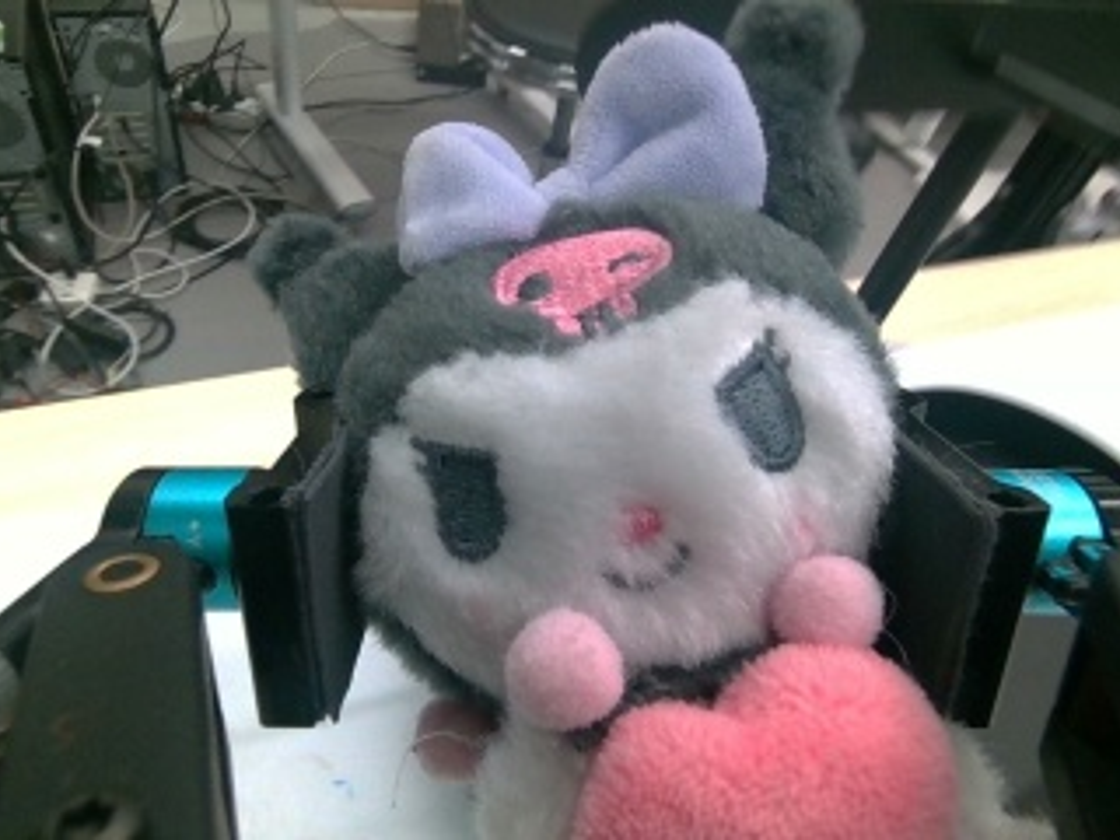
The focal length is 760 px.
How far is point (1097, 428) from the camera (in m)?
0.374
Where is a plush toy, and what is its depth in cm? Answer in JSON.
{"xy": [596, 358], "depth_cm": 7.7}
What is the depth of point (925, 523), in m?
0.080
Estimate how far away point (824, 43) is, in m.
0.098
